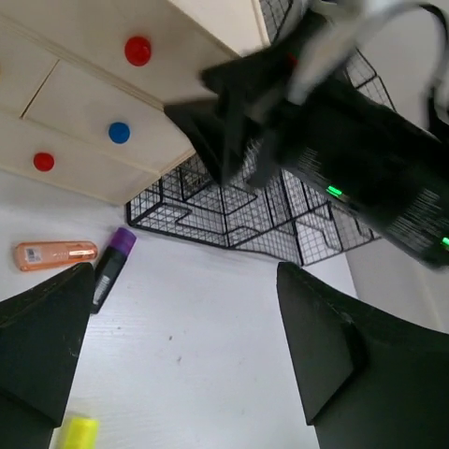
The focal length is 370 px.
The bottle near (33, 256) — how wide is it in reality, in m?
0.025
Farther one, the purple-and-black marker or the yellow highlighter?
purple-and-black marker
Give an estimate of the overall length of the bottle near (33, 256). Answer in m.
0.084
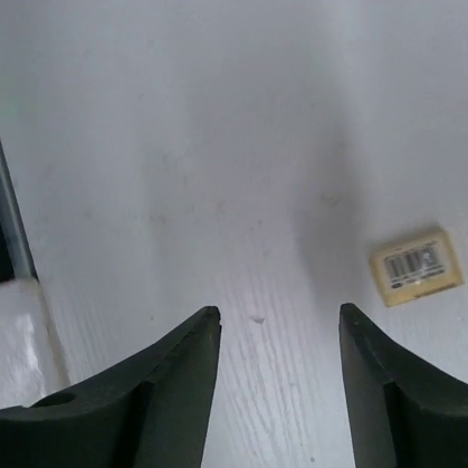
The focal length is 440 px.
The small cream eraser — how wide is it in reality, in m?
0.034
